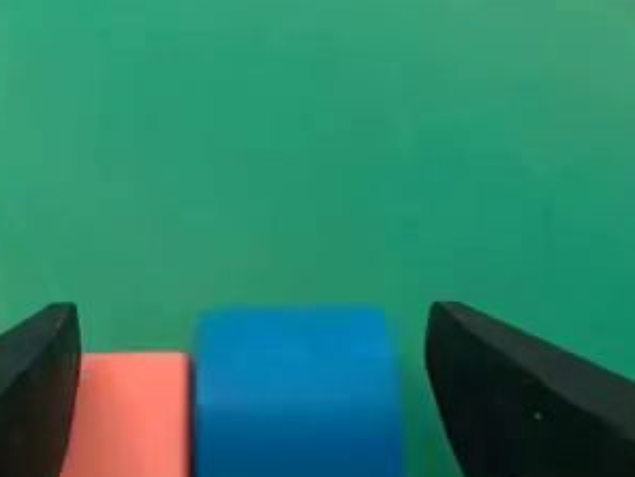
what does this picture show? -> a blue block and a pinkish-red block sit on a green surface, with the dark fingers of a gripper on either side.
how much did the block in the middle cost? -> can't tell from the photo
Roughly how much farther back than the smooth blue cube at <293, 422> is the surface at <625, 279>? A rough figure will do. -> around 38 mm
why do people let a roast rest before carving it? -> so it holds on to more of its juices when it's cut.
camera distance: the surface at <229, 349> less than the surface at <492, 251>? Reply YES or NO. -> YES
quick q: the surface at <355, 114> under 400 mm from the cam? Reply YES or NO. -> YES
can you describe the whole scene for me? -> it's a slightly blurry close-up of a plain green surface. a blue block is near the bottom middle with a pinkish-red one to its left, and two dark gripper fingers come in from the sides. the rest of the surface looks empty.
